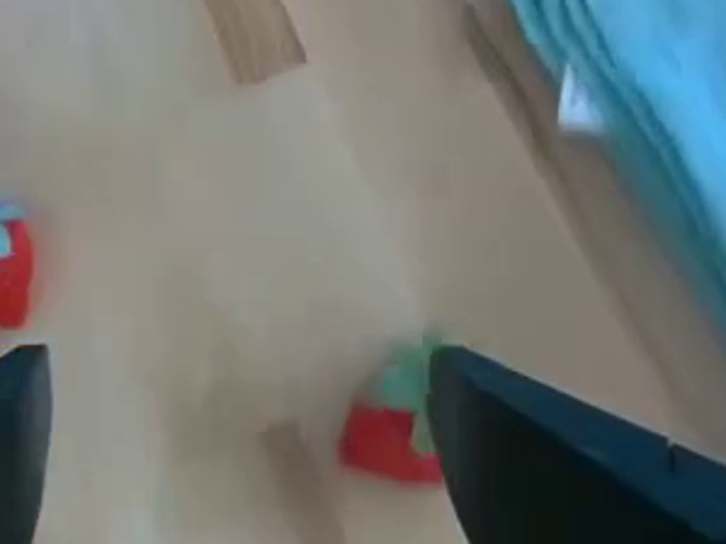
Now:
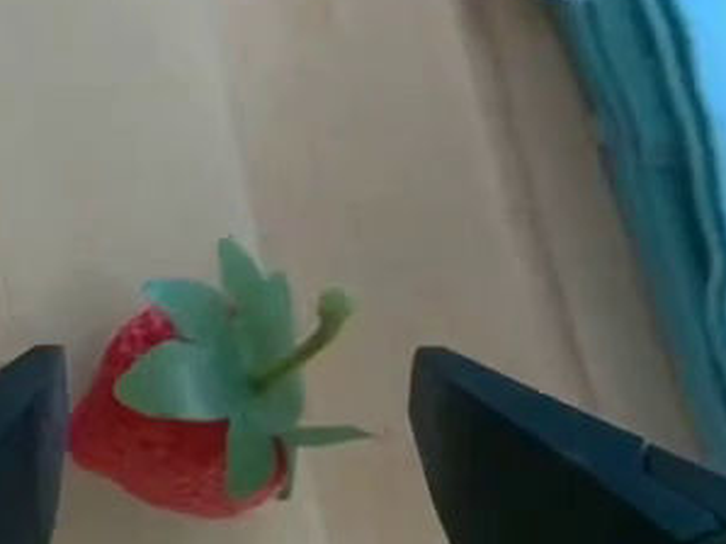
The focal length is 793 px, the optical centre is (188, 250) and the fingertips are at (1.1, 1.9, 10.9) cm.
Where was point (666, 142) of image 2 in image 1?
[679, 211]
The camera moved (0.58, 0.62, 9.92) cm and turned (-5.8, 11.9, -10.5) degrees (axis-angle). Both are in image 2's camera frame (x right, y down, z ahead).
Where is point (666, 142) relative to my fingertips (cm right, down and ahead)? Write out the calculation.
Same point in image 1: (679, 211)
Lens distortion: small
With the camera's turn undone = (679, 211) rotated by (5.8, -11.9, 10.5) degrees = (483, 206)
Disparity in x = 483 - 666 = -183 px
Pixels from centre = 483 - 188 = 295 px
Depth = (focal length · move right - pixels from centre · move ahead) / disparity = (793 · 0.58 - 295 · 9.92) / (-183) = (459.94 - 2926.4) / (-183) = -2466.46 / (-183) = 13.5 cm
Right of the camera = (x - centre x) · depth / focal length = (666 - 188) · 13.5 / 793 = 8.1 cm
Down from the camera = (y - centre y) · depth / focal length = (142 - 250) · 13.5 / 793 = -1.8 cm
From the fingertips = (right, down, depth) - fingertips = (8.1, -1.8, 13.5) - (1.1, 1.9, 10.9) = (7.0, -3.7, 2.6) cm
Between the fingers? no
